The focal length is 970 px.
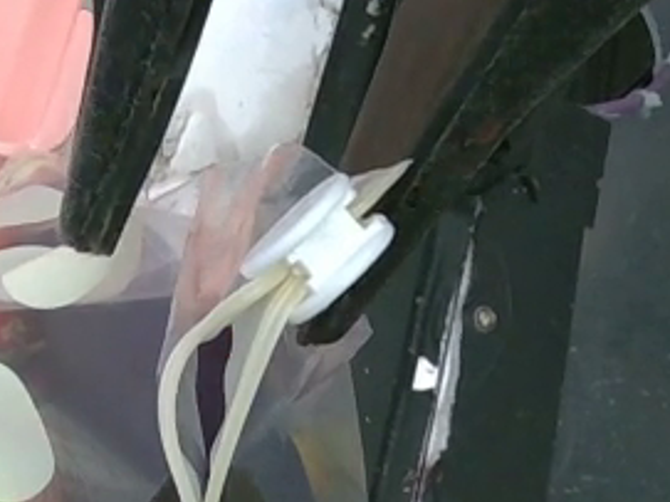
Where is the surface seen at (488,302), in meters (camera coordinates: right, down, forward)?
(0.073, 0.026, 0.473)

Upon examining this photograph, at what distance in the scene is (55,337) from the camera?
7.07 inches

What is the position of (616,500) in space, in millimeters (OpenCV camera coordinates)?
(134, 119, 460)

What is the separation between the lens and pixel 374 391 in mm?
437

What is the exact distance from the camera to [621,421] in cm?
47.7

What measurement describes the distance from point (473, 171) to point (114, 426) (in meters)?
0.089

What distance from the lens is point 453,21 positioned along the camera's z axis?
4.61 inches

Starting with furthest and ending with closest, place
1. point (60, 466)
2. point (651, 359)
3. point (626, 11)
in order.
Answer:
1. point (651, 359)
2. point (60, 466)
3. point (626, 11)

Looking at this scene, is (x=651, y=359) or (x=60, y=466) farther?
(x=651, y=359)

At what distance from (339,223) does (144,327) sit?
78 millimetres

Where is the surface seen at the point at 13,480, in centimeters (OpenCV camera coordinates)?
(-6.0, 4.3, 17.4)

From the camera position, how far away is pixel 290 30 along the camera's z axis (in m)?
0.490

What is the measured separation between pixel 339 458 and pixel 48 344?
0.059 metres

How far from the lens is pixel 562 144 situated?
1.721 ft

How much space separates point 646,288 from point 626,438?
8.2cm

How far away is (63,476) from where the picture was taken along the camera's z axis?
0.171m

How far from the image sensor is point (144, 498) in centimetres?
16.6

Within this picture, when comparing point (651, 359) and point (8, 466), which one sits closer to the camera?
point (8, 466)

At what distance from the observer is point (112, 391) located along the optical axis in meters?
0.174

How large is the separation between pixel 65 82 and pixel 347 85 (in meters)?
0.181

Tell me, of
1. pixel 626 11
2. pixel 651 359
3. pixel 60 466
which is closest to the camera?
pixel 626 11

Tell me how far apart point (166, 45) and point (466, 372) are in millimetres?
366

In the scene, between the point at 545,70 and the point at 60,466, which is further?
the point at 60,466
